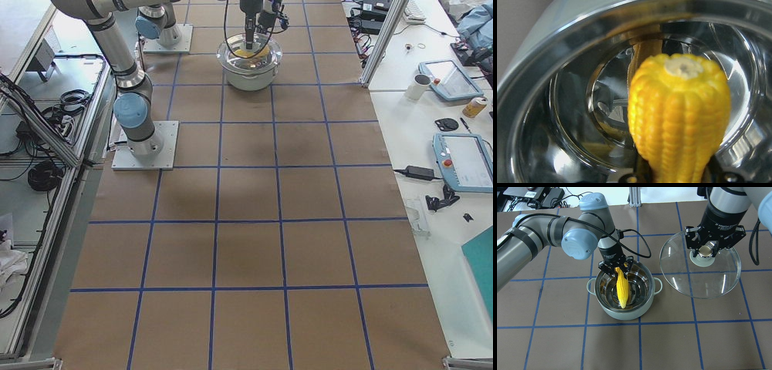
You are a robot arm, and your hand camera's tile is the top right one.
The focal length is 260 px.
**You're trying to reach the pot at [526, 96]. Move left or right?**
Left.

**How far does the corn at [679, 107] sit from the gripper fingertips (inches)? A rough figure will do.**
3 inches.

